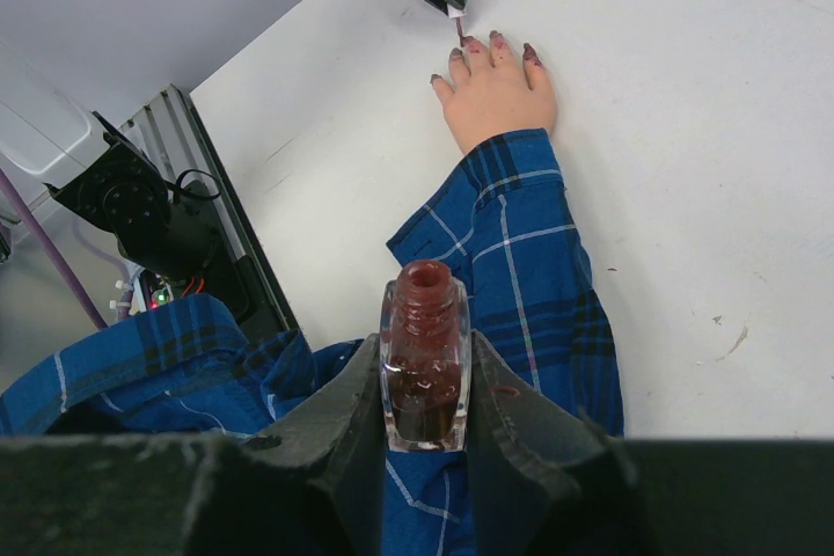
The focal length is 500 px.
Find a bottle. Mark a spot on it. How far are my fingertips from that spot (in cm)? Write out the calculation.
Where the fingertips would meet: pixel (429, 342), depth ≈ 14.9 cm
Bottle: pixel (424, 327), depth ≈ 11.1 cm
Forward = object depth − fingertip depth = 11.1 − 14.9 = -3.8 cm
Right of the fingertips ≈ -0.1 cm
Down from the fingertips ≈ -0.8 cm
Distance = √(forward² + right² + down²) = √((-3.8)² + (-0.1)² + (-0.8)²) = 3.9 cm
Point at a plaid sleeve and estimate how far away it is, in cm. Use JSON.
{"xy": [492, 226], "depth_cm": 31.9}
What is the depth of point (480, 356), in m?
0.120
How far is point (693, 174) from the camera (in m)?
0.337
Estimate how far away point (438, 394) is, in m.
0.111
